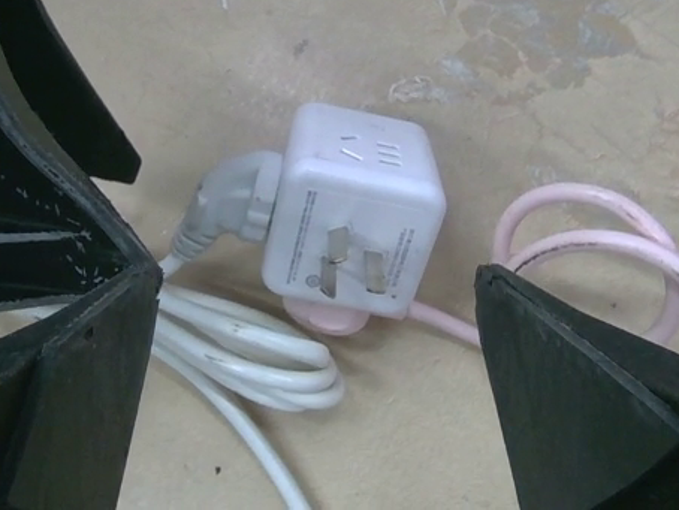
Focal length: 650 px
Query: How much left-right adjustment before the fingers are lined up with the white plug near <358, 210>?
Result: Looks like 1.3 cm to the right.
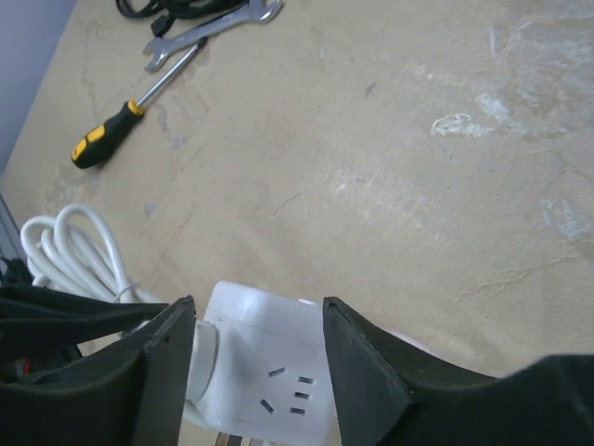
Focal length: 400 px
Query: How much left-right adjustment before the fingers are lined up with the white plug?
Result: Looks like 0.3 cm to the right.
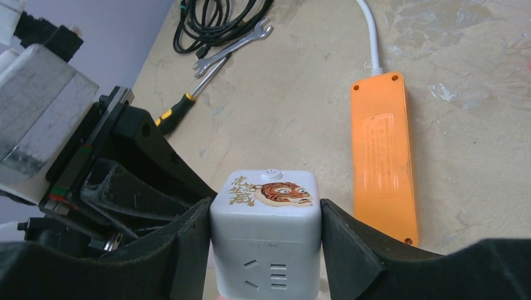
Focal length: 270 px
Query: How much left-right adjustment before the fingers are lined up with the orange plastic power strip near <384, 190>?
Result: Looks like 9.8 cm to the right.
